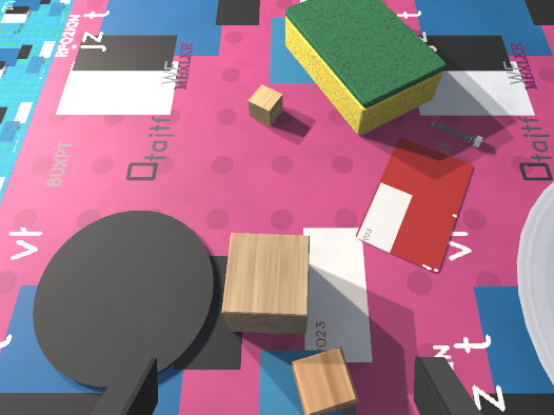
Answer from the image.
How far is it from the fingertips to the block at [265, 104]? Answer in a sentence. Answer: Distance is 215 millimetres.
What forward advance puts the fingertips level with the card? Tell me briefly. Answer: Around 166 millimetres forward.
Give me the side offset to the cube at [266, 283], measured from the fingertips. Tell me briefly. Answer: Probably 10 millimetres to the left.
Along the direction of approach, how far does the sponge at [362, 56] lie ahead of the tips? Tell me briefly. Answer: About 196 millimetres, forward only.
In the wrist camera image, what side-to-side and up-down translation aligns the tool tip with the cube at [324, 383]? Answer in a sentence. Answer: You'd go 19 millimetres to the right and 49 millimetres down.
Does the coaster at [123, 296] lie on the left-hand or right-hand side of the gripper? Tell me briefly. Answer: Should be left.
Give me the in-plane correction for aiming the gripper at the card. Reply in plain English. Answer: 86 millimetres to the right and 22 millimetres up, then it's aligned.
